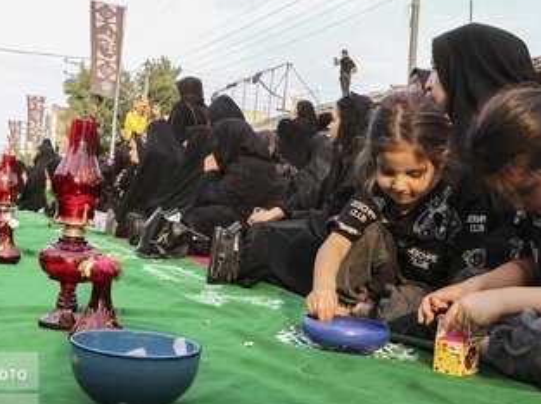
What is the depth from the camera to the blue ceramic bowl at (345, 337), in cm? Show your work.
Edge pixels: (302, 332), (389, 333)
Physical size across the line of sight ≈ 26.7 cm
Apparent size = √((389 - 302)² + (333 - 332)²) = 87 px
Focal length ≈ 720 px
Distance from the camera = focal length · physical size / apparent size = 720 · 26.7 / 87 = 221.0 cm
